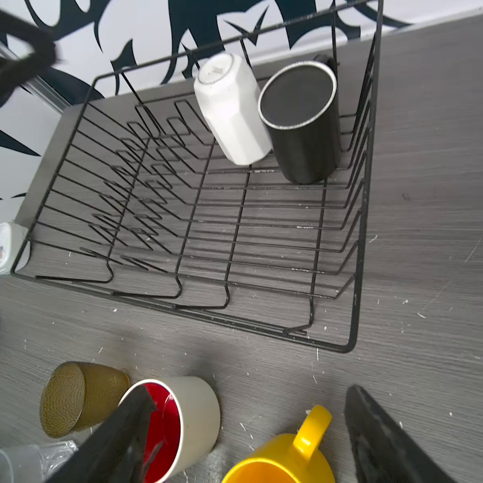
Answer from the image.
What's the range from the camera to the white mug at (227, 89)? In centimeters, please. Depth: 30.6 centimeters.
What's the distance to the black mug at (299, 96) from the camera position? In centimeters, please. 27.2 centimeters from the camera.
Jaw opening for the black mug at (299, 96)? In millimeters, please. About 77 millimeters across.
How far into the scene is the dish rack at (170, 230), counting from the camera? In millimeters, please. Somewhere near 435 millimeters.
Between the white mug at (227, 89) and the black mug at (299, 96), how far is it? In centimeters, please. About 8.6 centimeters.
